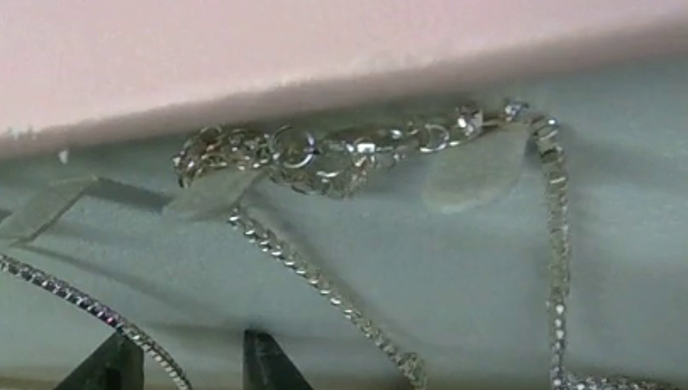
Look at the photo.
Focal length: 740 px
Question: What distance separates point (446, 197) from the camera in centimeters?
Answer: Looks like 7.8 centimeters.

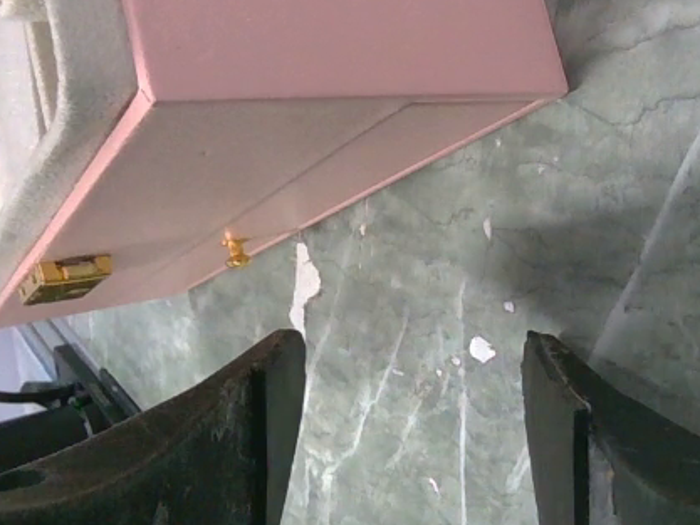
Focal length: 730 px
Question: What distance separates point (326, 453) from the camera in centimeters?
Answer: Looks like 23.9 centimeters.

